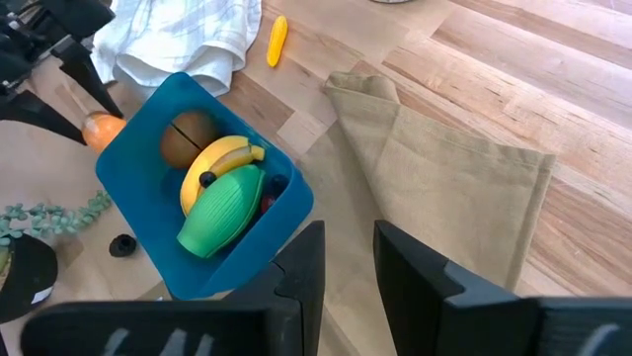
In image coordinates, the yellow banana @ (229, 153) lies on the following side of the gripper: left.
direction to move the blue container @ (141, 182) to reach the white care label @ (40, 296), left or right: left
Along the image's vertical axis, the blue container @ (141, 182) is displaced from the white care label @ (40, 296) in this direction: up.
The vertical direction in the picture that takes the white care label @ (40, 296) to the yellow banana @ (229, 153) is up.
